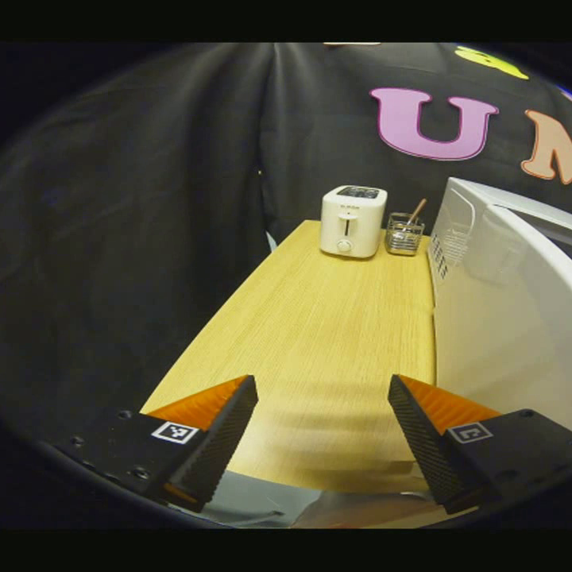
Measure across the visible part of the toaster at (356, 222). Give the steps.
Actual size: about 12.1 cm
Edges: (320, 218), (381, 225)
Size in the image = sqrt((381 - 320)^2 + (225 - 218)^2) = 61 px
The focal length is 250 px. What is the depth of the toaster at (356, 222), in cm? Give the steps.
Depth = focal length * actual size / size in the image = 250 * 12.1 / 61 = 49.6 cm
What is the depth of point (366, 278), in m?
0.48
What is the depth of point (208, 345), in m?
0.33
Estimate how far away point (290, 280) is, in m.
0.46
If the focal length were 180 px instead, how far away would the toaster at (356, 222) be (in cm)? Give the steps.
Depth = focal length * actual size / size in the image = 180 * 12.1 / 61 = 35.7 cm
